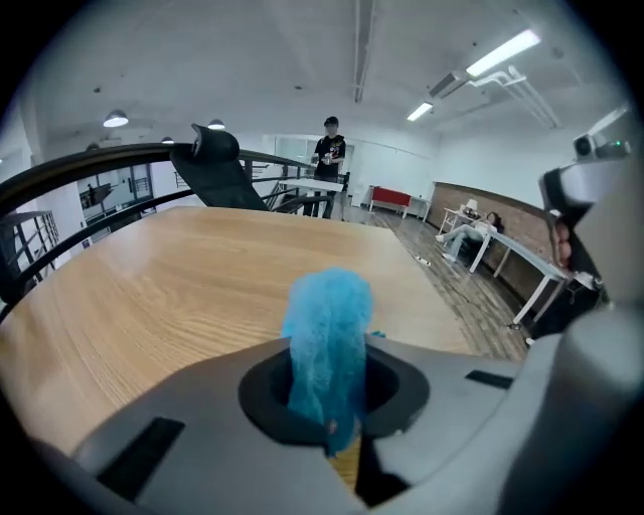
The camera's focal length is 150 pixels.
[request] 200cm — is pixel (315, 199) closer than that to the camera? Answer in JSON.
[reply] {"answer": true}
